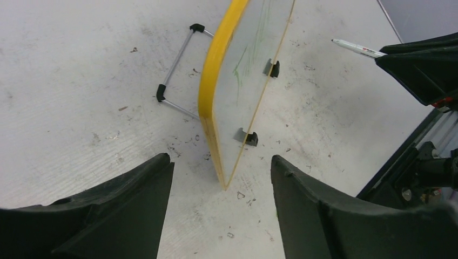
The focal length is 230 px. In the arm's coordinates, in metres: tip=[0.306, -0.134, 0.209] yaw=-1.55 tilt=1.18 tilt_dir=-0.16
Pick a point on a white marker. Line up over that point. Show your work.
White marker: at (359, 49)
Spot straight below the gripper: (168, 176)
Gap right in the picture ≈ 0.199 m
Gap up in the picture ≈ 0.156 m
Picture right, in the arm's axes = (cos(yaw), sin(yaw)) = (cos(-1.55), sin(-1.55)) = (0.021, -1.000)
Picture up, in the arm's axes = (-sin(yaw), cos(yaw)) = (1.000, 0.021)
Move = gap right × picture right + gap up × picture up = 0.199 × (0.021, -1.000) + 0.156 × (1.000, 0.021) = (0.160, -0.196) m
Goal = tip + move = (0.306, -0.134) + (0.160, -0.196) = (0.466, -0.330) m
Length of the move = √(0.160² + (-0.196)²) = 0.253 m
Lined up before moving (within 0.02 m)? 0.253 ≥ 0.02, so no
